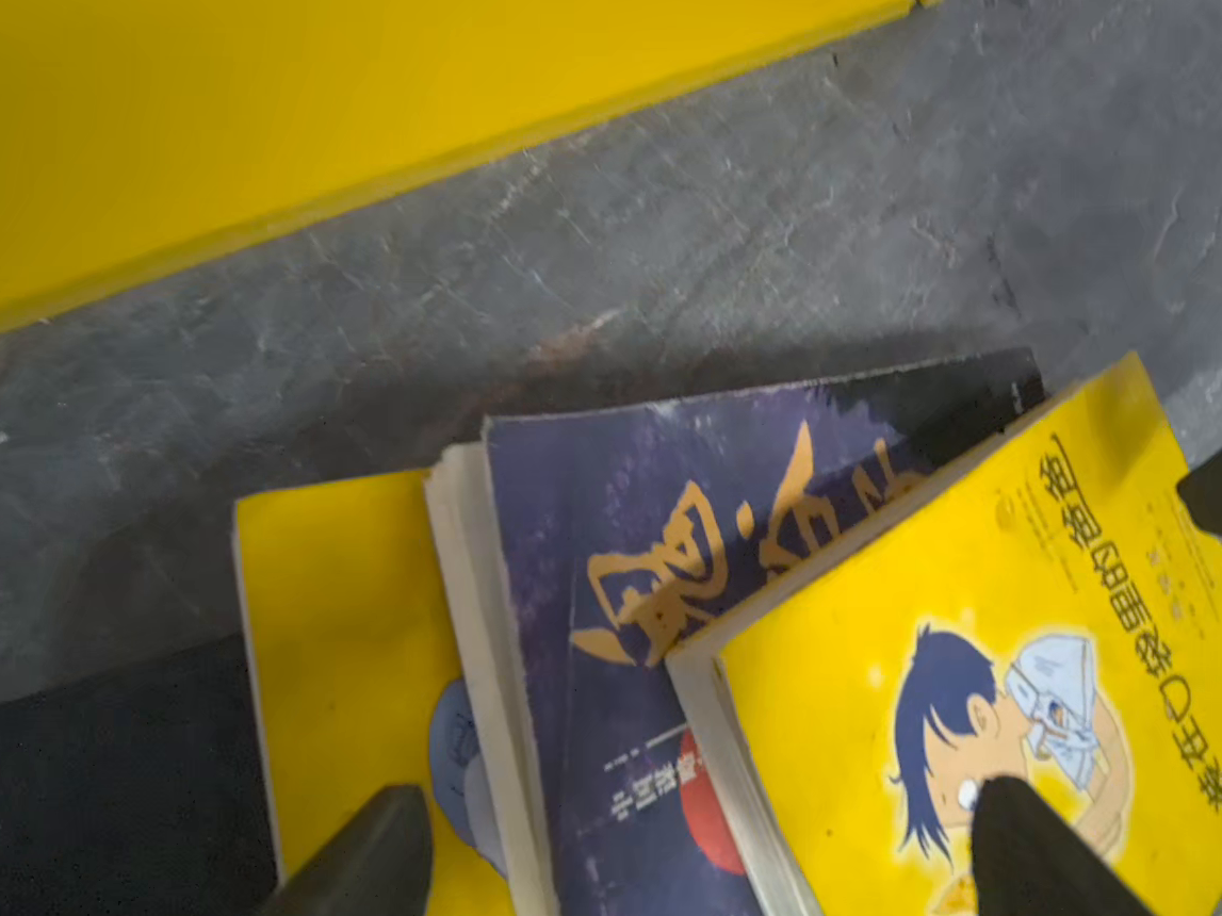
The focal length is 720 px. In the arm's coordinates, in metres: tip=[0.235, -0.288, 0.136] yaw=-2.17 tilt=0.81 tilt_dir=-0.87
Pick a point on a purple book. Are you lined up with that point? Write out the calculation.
Purple book: pixel (651, 565)
Spot straight below the gripper: (608, 775)
Error right in the image ~ 0.010 m
Error up in the image ~ 0.041 m
Image right, in the arm's axes = (cos(yaw), sin(yaw)) = (cos(-2.17), sin(-2.17)) = (-0.564, -0.826)
Image up, in the arm's axes = (-sin(yaw), cos(yaw)) = (0.826, -0.564)
Move = error right * image right + error up * image up = 0.010 * (-0.564, -0.826) + 0.041 * (0.826, -0.564) = (0.028, -0.031) m
Target = tip + move = (0.235, -0.288) + (0.028, -0.031) = (0.263, -0.319) m
Length of the move = sqrt(0.028**2 + (-0.031)**2) = 0.042 m
Lined up (within 0.02 m)? 0.042 >= 0.02, so no
